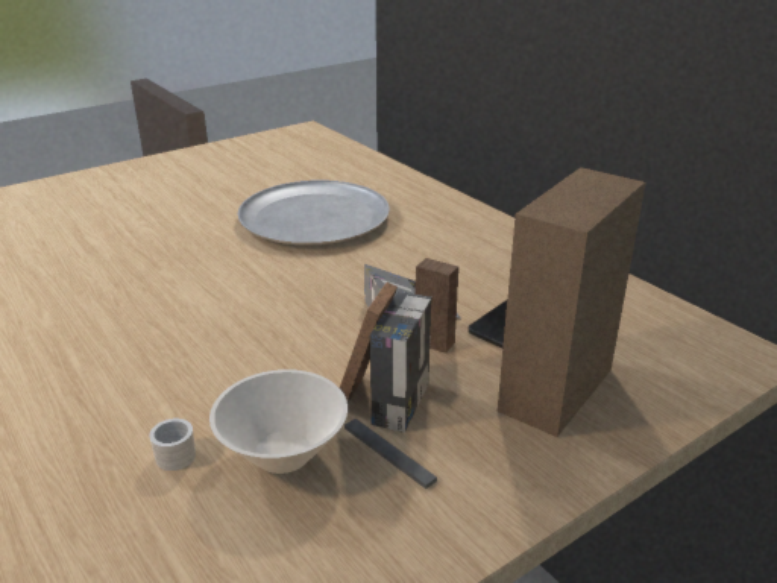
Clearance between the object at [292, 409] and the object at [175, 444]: 30mm
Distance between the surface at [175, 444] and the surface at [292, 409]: 120mm
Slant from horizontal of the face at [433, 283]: 90°
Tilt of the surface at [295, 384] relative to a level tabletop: 56°
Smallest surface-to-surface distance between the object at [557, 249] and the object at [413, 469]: 121mm
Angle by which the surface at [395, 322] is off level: 0°
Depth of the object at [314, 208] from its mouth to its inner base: 14mm
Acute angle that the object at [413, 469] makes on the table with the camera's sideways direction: 47°
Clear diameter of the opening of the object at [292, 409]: 121mm
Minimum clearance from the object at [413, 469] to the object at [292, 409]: 32mm
